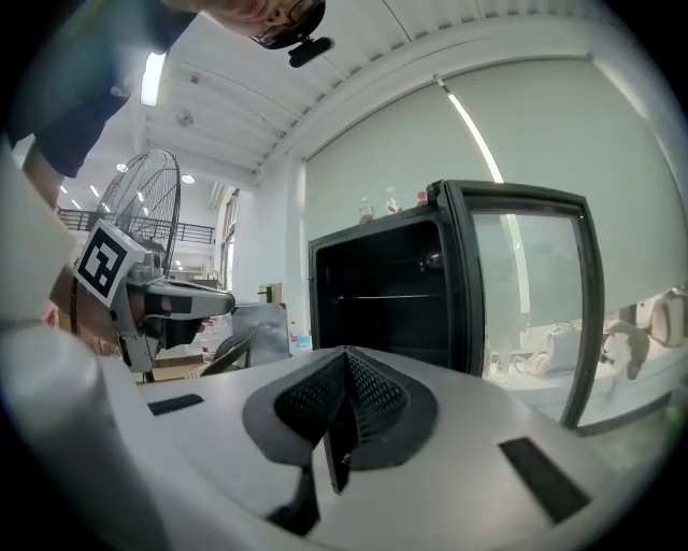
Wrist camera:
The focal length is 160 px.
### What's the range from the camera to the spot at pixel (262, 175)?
2.33 m.

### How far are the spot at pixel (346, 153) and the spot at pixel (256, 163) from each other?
1.85 m.

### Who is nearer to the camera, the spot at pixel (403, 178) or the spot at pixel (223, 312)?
The spot at pixel (223, 312).

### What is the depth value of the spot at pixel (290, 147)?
1.85 m.

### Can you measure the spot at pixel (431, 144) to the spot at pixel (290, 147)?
1.83 m.

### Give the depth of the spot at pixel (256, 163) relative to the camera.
2.27 m.

